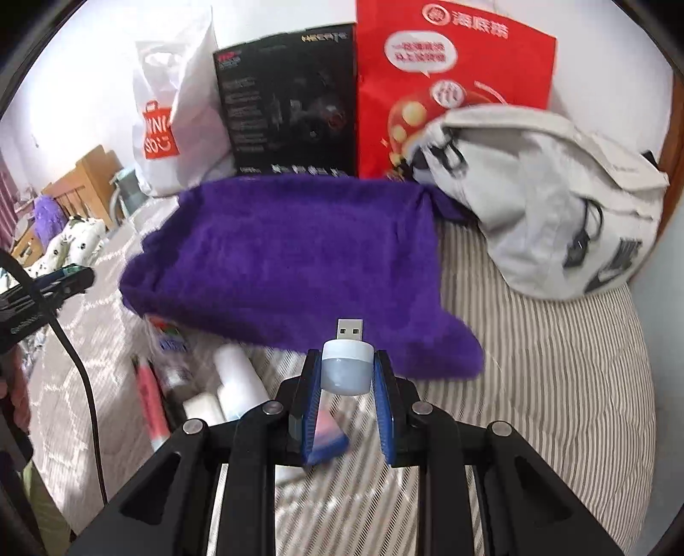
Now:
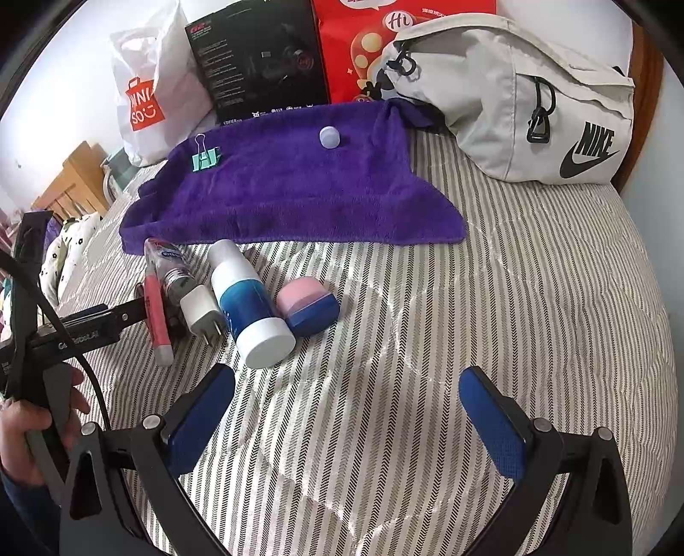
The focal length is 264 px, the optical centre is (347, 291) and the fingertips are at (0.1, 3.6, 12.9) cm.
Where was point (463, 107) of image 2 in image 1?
[503, 216]
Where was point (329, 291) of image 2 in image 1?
[340, 427]
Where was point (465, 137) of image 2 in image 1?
[497, 246]
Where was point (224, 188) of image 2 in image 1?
[234, 261]
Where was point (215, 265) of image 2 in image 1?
[222, 380]
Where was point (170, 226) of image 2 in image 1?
[173, 301]
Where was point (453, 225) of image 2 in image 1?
[472, 359]
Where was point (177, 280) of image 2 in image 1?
[177, 385]
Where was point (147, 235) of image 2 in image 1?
[146, 306]
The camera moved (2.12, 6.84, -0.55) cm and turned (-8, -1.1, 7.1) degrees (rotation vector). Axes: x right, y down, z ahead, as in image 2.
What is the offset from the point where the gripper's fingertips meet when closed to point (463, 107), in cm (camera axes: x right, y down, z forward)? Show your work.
In image 1: (503, 216)
Lens distortion: too large to triangulate
Depth ≈ 19.4 cm
Right of the camera ≈ 11.4 cm
Down from the camera ≈ -18.2 cm
From the fingertips = (right, down, depth) − fingertips = (11.4, -18.2, 19.4) − (0.1, 3.6, 12.9) = (11.3, -21.8, 6.5) cm
Is that point where the fingertips would close? no
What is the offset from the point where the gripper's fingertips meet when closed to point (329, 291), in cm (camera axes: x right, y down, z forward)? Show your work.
In image 1: (340, 427)
Lens distortion: too large to triangulate
Depth ≈ 18.9 cm
Right of the camera = (x − centre x) × depth ÷ focal length = (329 − 347) × 18.9 ÷ 264 = -1.3 cm
Down from the camera = (y − centre y) × depth ÷ focal length = (291 − 291) × 18.9 ÷ 264 = 0.0 cm
From the fingertips = (right, down, depth) − fingertips = (-1.3, 0.0, 18.9) − (0.1, 3.6, 12.9) = (-1.4, -3.6, 6.0) cm
Is that point where the fingertips would close? no
